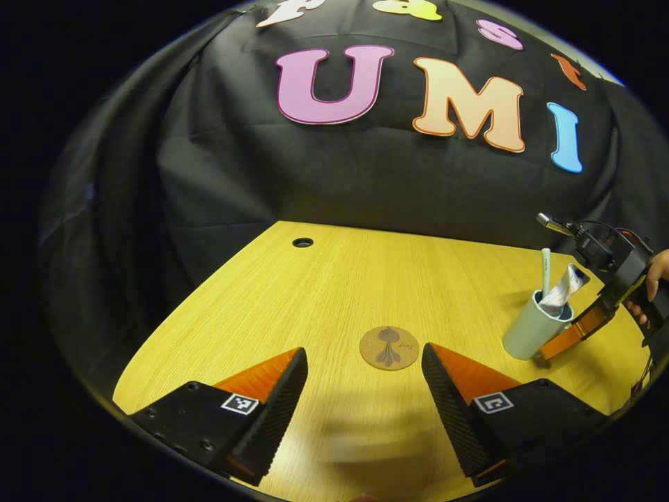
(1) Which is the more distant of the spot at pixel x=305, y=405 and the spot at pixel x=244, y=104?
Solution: The spot at pixel x=244, y=104
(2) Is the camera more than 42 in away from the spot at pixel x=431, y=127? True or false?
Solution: False
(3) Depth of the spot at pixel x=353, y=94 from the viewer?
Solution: 16.7 in
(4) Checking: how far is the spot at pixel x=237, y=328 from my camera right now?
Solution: 11.8 in
